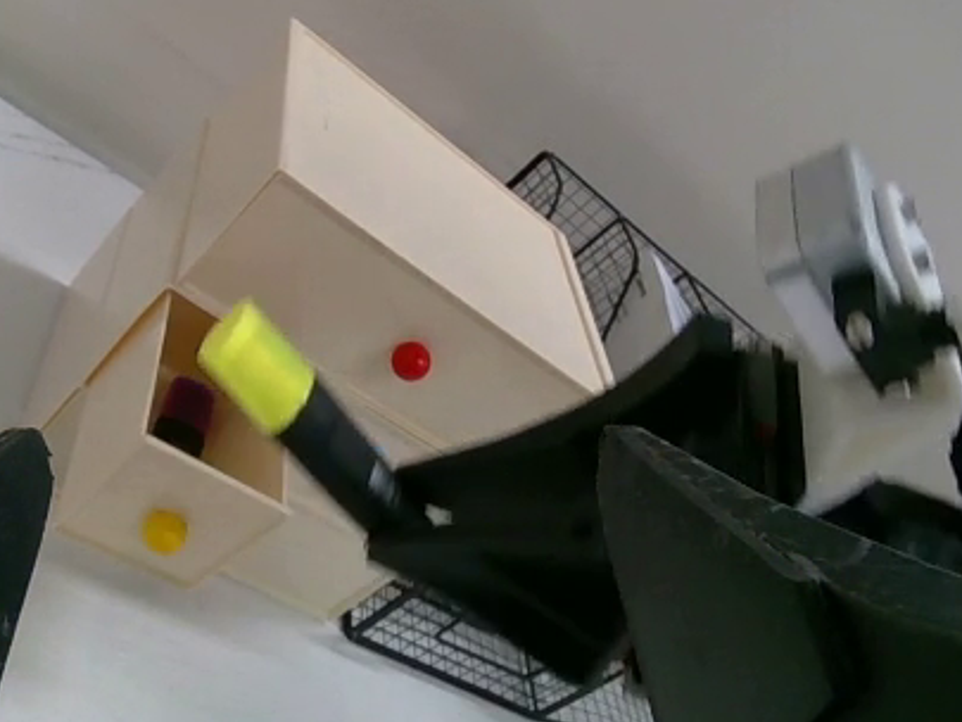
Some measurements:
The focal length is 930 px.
**Question:** From the drawer seen at <127, 476>, is the gripper toward the right or left edge of the image?
**Answer:** right

**Question:** which way must the yellow knob seen at <165, 528> travel sideways to end up centred in the photo?
**Answer:** right

